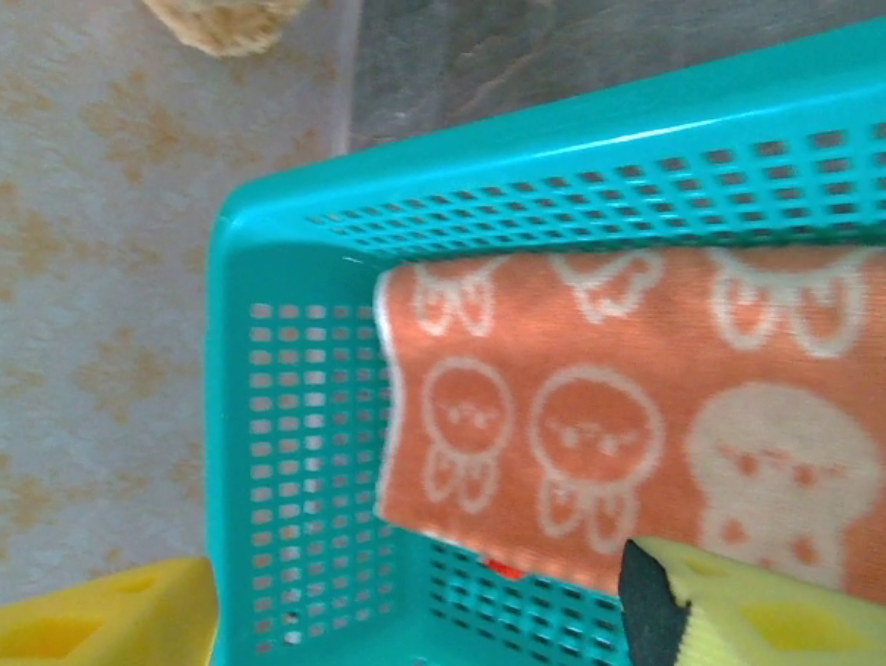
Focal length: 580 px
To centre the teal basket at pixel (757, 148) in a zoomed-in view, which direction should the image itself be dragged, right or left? Left.
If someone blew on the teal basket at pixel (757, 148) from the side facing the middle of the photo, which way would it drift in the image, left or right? Right.
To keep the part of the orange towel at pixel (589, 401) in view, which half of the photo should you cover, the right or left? Left.
